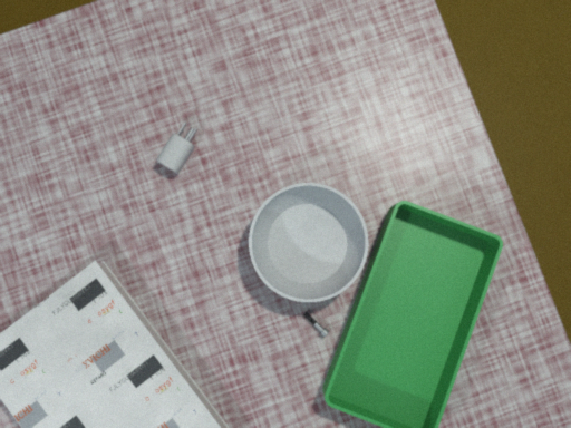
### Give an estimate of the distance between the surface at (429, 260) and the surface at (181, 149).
10.9 in.

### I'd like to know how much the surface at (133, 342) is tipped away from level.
0 deg.

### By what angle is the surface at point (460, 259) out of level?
0 deg.

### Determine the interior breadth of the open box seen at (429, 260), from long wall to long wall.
4.1 in.

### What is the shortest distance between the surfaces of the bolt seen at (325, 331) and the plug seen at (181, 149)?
7.6 in.

